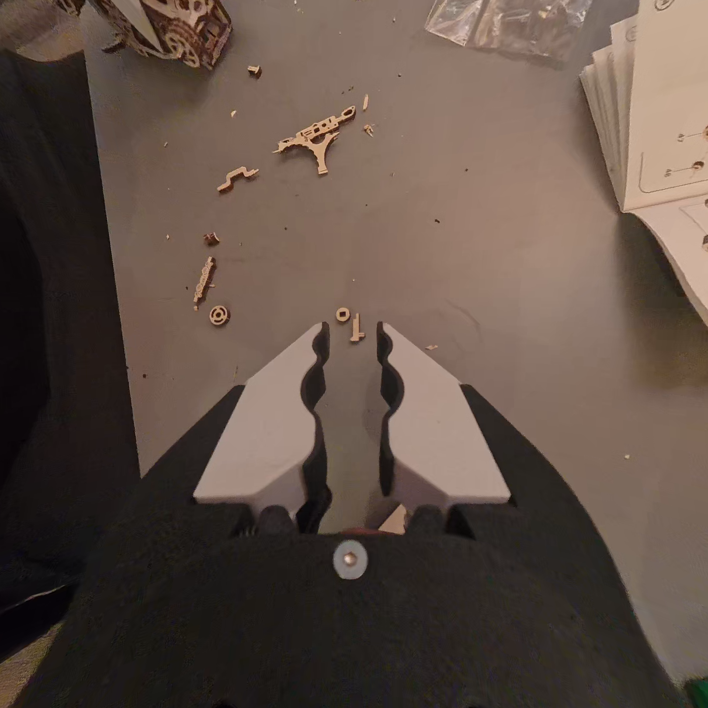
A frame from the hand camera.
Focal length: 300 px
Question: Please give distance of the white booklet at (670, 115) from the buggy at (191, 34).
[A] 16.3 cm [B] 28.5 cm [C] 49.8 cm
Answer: B

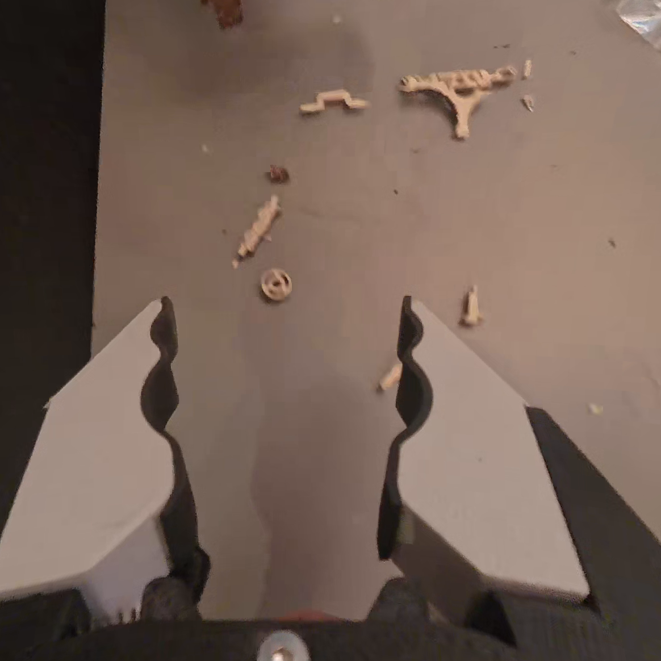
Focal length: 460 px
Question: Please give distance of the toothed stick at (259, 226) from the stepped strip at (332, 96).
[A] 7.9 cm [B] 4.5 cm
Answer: A

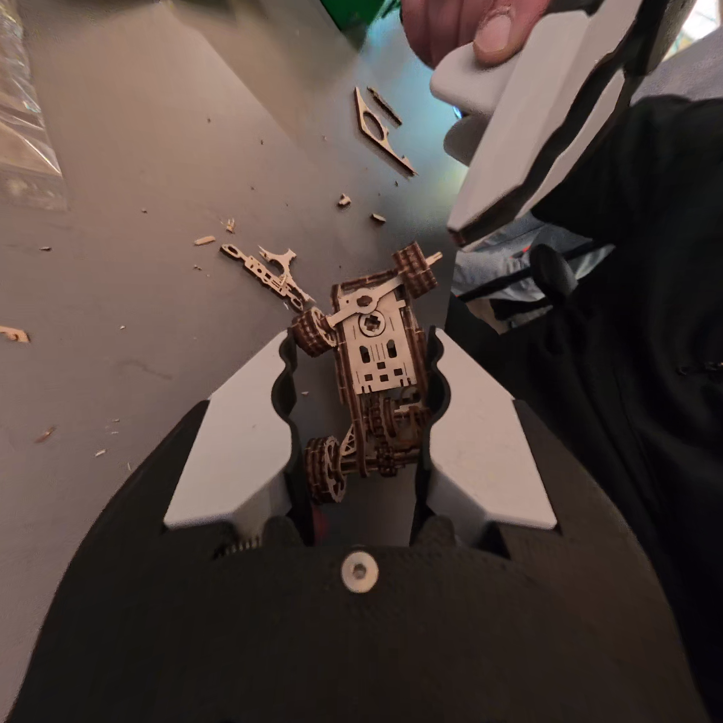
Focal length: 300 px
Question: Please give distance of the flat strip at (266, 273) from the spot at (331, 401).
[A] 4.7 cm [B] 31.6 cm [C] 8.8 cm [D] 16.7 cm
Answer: C

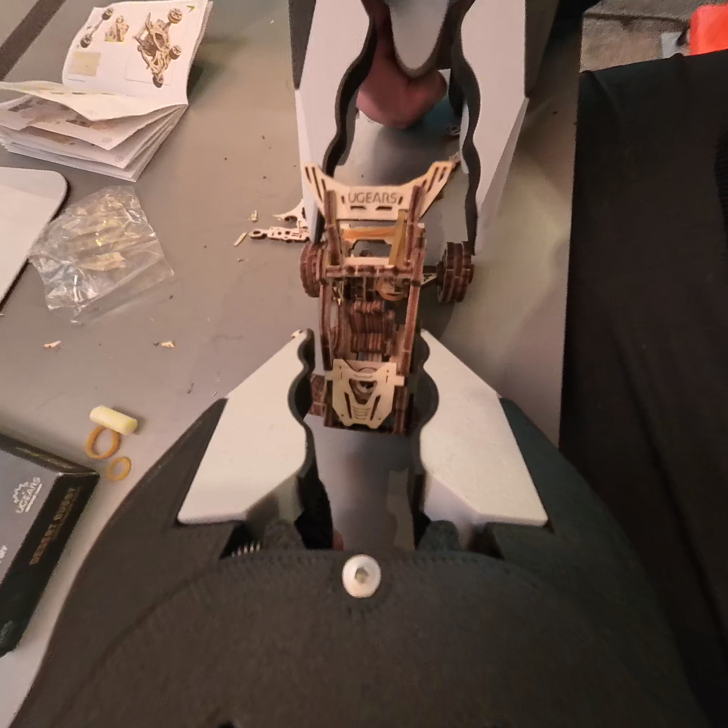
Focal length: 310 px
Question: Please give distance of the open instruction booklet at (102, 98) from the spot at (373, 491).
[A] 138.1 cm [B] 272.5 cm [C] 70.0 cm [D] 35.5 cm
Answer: D

